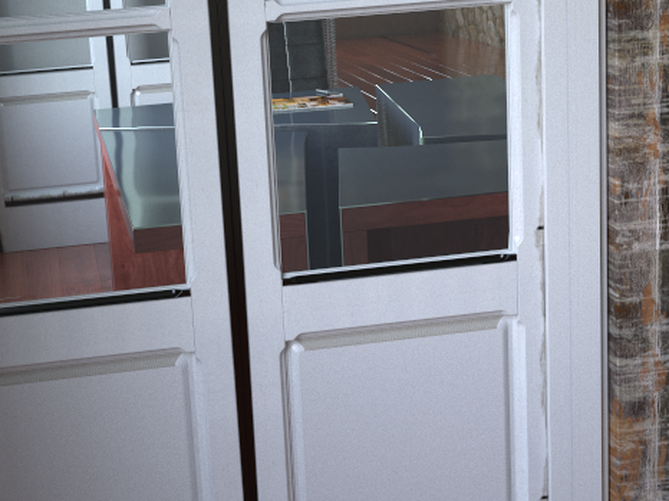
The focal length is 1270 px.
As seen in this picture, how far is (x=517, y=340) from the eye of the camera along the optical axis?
2.21 meters

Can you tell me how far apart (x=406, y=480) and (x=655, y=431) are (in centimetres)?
44

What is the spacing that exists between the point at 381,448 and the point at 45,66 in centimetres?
86

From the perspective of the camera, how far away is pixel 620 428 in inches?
89.1

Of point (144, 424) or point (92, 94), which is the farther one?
point (144, 424)

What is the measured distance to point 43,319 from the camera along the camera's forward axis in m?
2.00

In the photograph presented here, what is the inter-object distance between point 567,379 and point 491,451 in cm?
18

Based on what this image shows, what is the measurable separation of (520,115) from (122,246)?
681 mm

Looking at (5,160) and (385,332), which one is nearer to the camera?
(5,160)

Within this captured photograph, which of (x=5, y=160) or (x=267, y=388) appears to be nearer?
(x=5, y=160)

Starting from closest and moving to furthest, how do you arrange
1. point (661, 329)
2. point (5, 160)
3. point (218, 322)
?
point (5, 160) → point (218, 322) → point (661, 329)

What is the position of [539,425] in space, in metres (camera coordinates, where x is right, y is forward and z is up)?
(0.35, 2.25, -0.30)

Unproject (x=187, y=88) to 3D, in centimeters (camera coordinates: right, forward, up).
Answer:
(-23, 196, 25)

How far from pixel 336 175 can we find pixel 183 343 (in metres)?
0.37

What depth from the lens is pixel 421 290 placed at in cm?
214

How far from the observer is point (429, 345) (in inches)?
85.8

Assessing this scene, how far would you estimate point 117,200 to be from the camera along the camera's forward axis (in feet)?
6.54

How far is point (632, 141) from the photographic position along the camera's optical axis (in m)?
2.13

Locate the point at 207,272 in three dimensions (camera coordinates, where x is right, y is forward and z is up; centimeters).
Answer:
(-20, 204, -3)

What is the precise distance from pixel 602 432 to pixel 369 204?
594 millimetres

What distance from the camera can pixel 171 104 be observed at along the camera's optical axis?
197 centimetres

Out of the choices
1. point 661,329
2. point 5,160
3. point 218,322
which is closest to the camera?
point 5,160

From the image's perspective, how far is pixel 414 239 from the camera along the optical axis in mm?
2129
